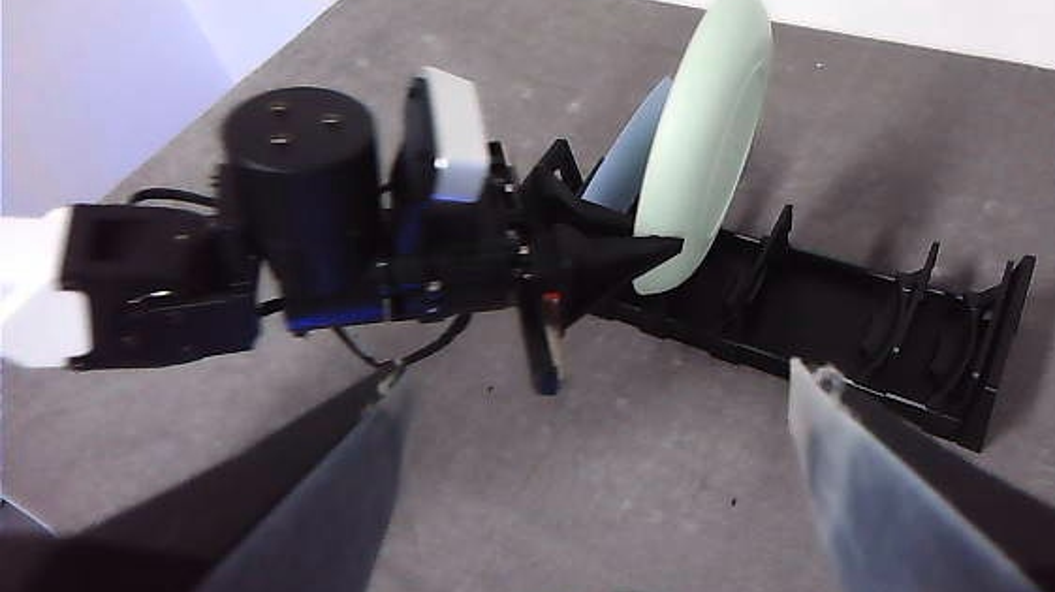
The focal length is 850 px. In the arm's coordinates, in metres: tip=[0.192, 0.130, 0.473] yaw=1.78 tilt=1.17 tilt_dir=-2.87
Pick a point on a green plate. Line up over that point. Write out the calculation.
Green plate: at (706, 140)
Where the gripper would land: below the picture
Error right in the picture: about 0.024 m
Error up in the picture: about 0.291 m
Picture right, in the arm's axes = (cos(yaw), sin(yaw)) = (cos(1.78), sin(1.78)) = (-0.208, 0.978)
Picture up, in the arm's axes = (-sin(yaw), cos(yaw)) = (-0.978, -0.208)
Move = error right * picture right + error up * picture up = 0.024 * (-0.208, 0.978) + 0.291 * (-0.978, -0.208) = (-0.290, -0.037) m
Goal = tip + move = (0.192, 0.130) + (-0.290, -0.037) = (-0.098, 0.093) m
Length of the move = sqrt((-0.290)^2 + (-0.037)^2) = 0.292 m
Lined up already (within 0.02 m)? 0.292 >= 0.02, so no
